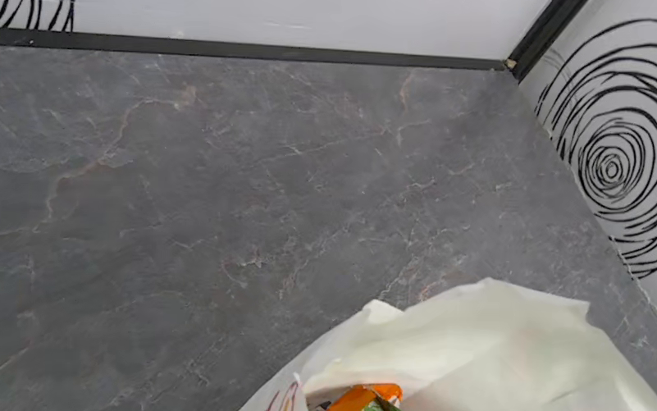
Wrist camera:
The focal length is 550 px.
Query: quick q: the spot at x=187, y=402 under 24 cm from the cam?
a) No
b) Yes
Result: a
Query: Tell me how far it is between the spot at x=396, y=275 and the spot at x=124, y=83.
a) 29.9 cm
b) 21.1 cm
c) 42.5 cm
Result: a
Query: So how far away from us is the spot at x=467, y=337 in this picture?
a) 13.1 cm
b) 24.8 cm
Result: b
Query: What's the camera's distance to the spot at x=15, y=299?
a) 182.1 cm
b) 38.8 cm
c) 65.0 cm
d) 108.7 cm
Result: b
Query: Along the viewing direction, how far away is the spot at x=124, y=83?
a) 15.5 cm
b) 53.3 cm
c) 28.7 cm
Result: b
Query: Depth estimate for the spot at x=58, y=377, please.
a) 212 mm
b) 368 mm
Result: b
